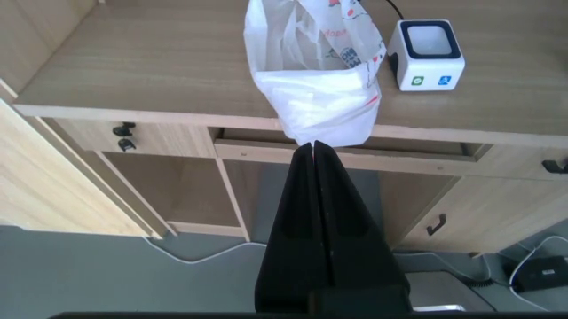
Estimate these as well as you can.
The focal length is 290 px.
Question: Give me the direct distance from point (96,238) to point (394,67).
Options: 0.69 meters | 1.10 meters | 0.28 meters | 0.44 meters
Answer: 1.10 meters

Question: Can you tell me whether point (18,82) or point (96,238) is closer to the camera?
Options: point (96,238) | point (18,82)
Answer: point (18,82)

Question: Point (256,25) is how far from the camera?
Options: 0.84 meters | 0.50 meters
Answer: 0.50 meters

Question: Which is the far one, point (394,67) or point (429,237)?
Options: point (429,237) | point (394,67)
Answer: point (429,237)

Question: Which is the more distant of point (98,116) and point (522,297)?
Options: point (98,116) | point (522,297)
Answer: point (522,297)

